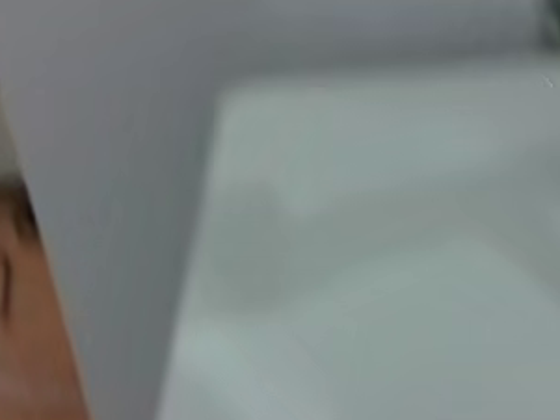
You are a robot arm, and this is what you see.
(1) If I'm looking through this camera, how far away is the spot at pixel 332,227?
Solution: 23.6 inches.
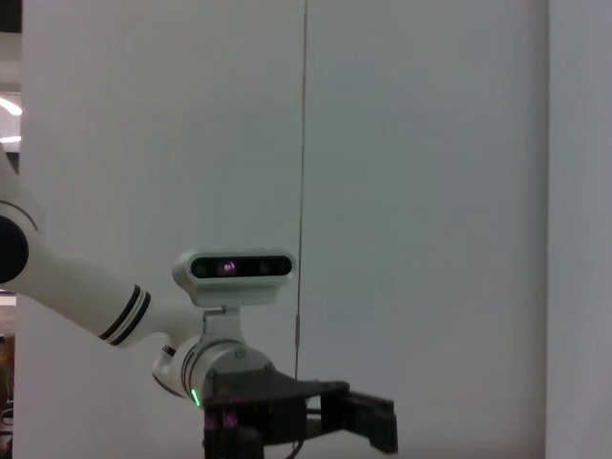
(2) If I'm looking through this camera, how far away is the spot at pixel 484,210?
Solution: 31.5 inches.
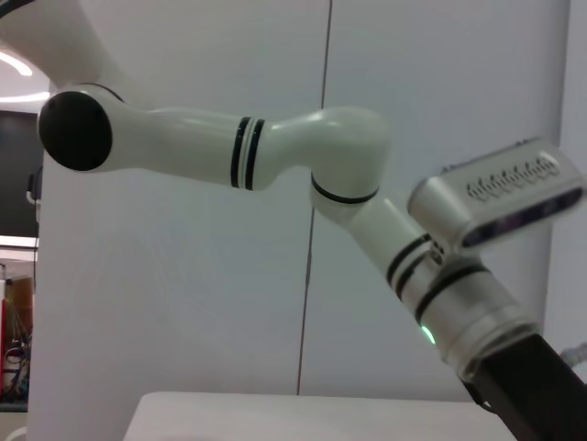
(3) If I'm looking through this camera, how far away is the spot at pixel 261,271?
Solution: 30.4 inches.
